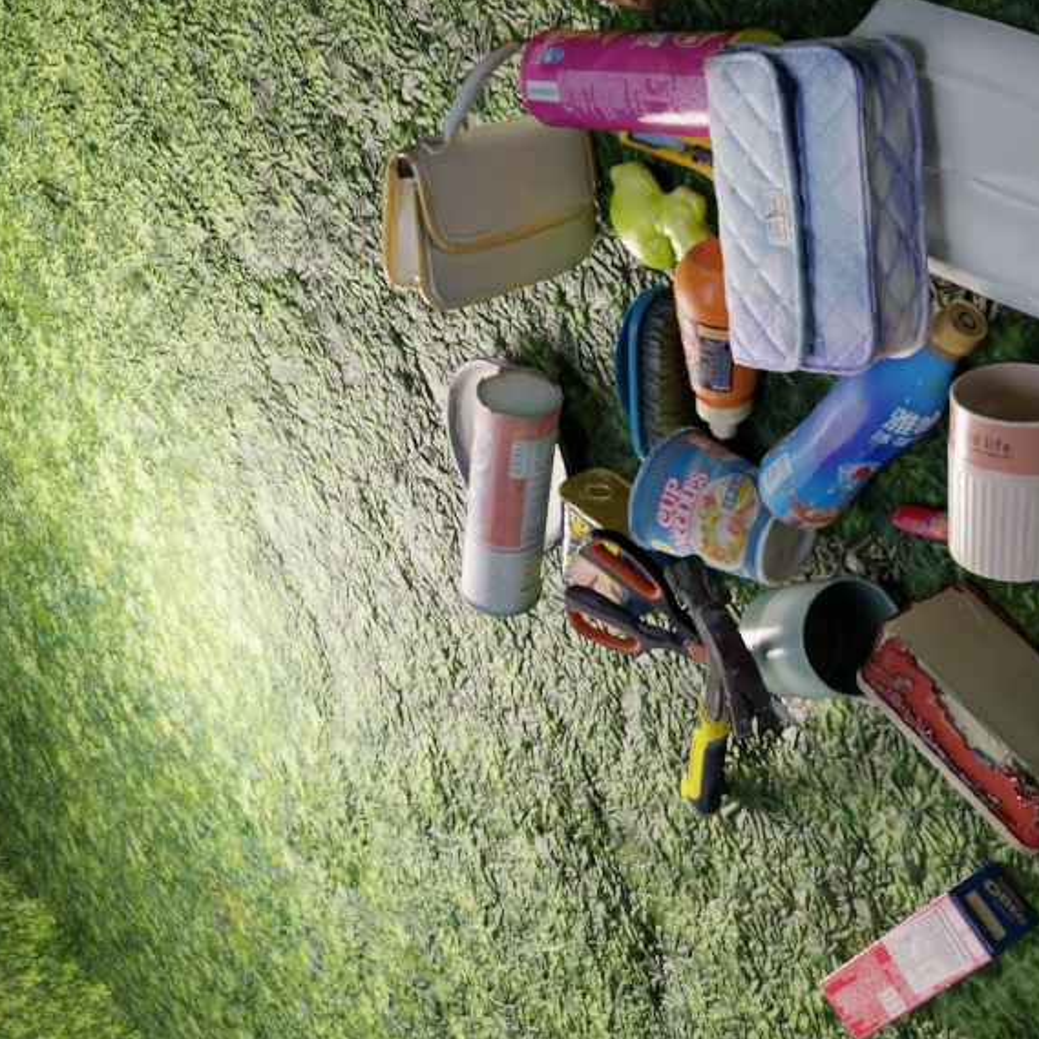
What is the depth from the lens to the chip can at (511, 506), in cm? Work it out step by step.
Edges: (516, 367), (495, 616)
True span across the view ≈ 20.6 cm
Span in pixels = √((516 − 495)² + (616 − 367)²) = 250 px
Focal length ≈ 1680 px
Distance = focal length × true span ÷ span in pixels = 1680 × 20.6 ÷ 250 = 138.4 cm
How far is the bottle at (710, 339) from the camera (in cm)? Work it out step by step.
Edges: (690, 249), (737, 429)
True span across the view ≈ 12.9 cm
Span in pixels = √((737 − 690)² + (429 − 249)²) = 186 px
Distance = focal length × true span ÷ span in pixels = 1680 × 12.9 ÷ 186 = 116.5 cm
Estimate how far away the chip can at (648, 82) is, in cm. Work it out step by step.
Edges: (528, 41), (779, 42)
True span across the view ≈ 16.7 cm
Span in pixels = √((779 − 528)² + (42 − 41)²) = 251 px
Distance = focal length × true span ÷ span in pixels = 1680 × 16.7 ÷ 251 = 111.8 cm
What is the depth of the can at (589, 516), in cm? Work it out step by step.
Edges: (599, 467), (614, 602)
True span across the view ≈ 11.0 cm
Span in pixels = √((614 − 599)² + (602 − 467)²) = 136 px
Distance = focal length × true span ÷ span in pixels = 1680 × 11.0 ÷ 136 = 135.9 cm
